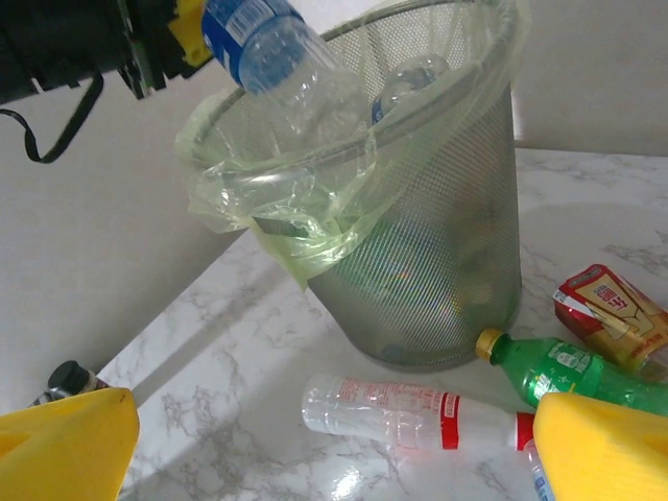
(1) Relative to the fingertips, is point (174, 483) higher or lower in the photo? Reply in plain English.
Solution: Point (174, 483) is lower in the photo.
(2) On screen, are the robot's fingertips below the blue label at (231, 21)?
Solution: Yes.
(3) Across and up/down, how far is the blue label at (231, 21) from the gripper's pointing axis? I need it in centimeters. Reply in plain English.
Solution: To center the blue label at (231, 21) on the tool axis, the gripper moves 6.8 centimeters left and 9.8 centimeters up.
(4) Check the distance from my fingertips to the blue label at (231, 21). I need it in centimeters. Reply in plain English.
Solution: Measured from the fingertips, the blue label at (231, 21) is 25.6 centimeters away.
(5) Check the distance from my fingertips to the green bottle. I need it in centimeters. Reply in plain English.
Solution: Measured from the fingertips, the green bottle is 29.2 centimeters away.
